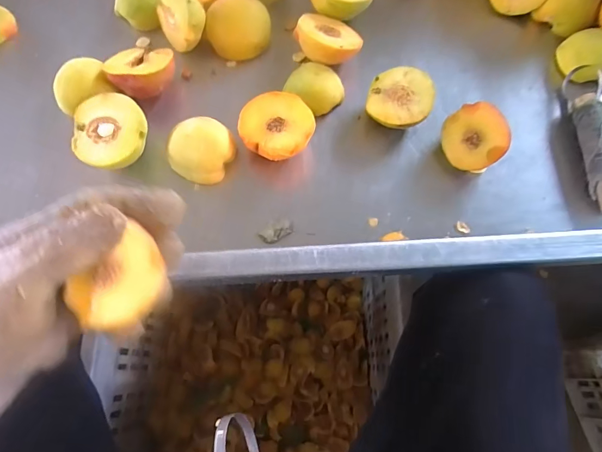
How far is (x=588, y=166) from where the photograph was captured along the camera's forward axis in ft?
1.162

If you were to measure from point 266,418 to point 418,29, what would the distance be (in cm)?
54.4

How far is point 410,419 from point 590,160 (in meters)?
0.274

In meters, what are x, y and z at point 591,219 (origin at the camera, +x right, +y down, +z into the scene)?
(0.263, -0.006, 0.358)

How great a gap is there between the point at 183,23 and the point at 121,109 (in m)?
0.107

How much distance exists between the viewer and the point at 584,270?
0.663 metres

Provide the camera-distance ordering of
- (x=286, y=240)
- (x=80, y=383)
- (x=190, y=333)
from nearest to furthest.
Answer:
1. (x=286, y=240)
2. (x=80, y=383)
3. (x=190, y=333)

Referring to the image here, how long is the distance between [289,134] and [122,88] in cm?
16.4

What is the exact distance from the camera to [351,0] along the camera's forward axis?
39.2 centimetres

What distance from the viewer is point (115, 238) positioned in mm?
201

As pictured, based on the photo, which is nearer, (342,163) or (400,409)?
(400,409)

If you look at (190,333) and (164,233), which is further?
(190,333)

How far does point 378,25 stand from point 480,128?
0.190 meters

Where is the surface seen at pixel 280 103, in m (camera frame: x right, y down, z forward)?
(-0.019, -0.111, 0.359)

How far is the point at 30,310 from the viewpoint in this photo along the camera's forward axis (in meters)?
0.178

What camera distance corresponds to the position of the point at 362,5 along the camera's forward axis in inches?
15.74

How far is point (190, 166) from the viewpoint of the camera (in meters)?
0.346

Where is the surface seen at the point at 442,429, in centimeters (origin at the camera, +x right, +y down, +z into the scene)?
(9.6, 13.8, 26.7)

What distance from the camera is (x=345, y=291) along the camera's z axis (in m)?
0.682

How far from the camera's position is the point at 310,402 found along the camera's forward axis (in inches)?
23.07

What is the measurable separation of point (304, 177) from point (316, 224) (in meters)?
0.046

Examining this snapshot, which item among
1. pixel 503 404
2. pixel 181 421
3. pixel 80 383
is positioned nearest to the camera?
pixel 503 404

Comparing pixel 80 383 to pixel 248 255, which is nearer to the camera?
pixel 248 255
